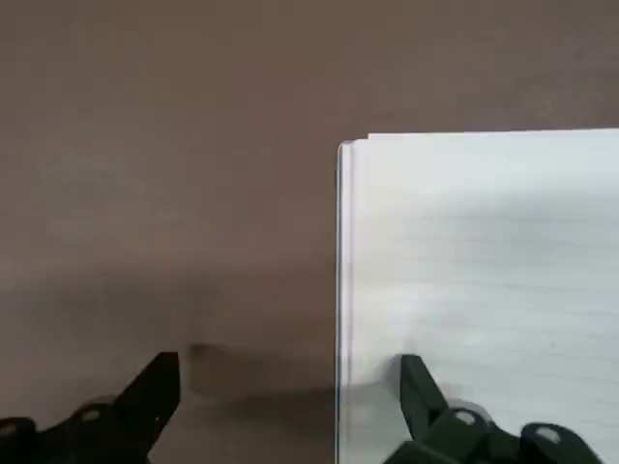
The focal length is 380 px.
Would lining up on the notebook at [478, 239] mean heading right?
yes

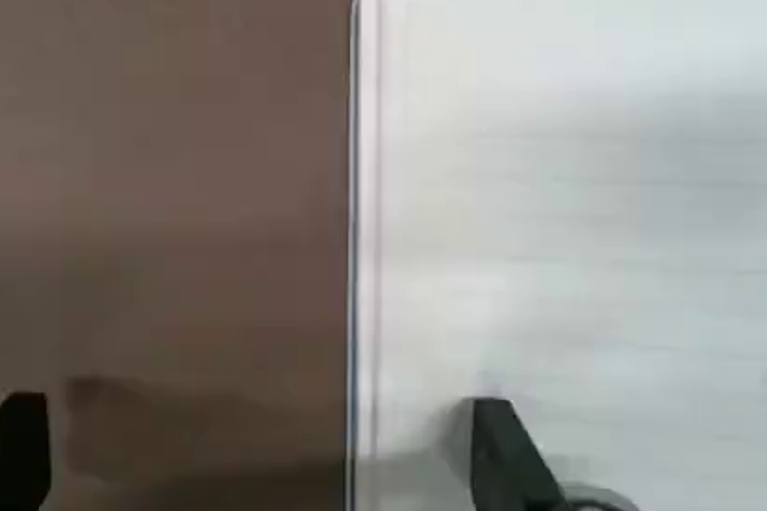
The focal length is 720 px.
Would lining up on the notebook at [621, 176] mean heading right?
yes

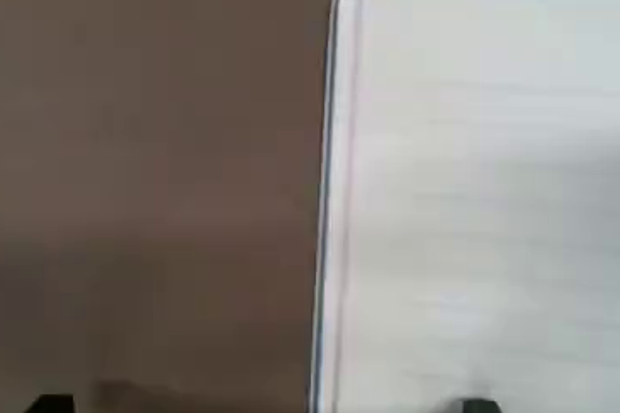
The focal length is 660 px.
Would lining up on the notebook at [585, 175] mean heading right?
yes

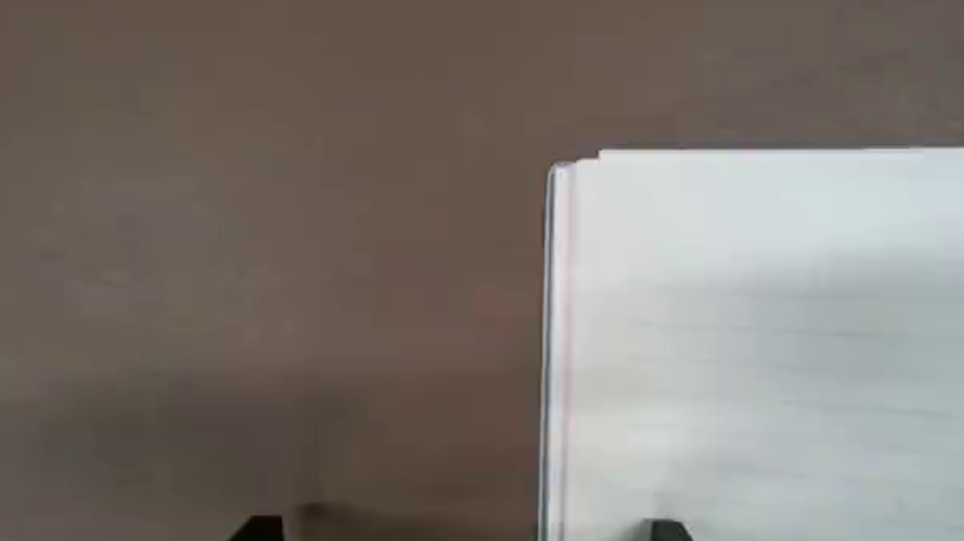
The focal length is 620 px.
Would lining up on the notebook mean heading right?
yes

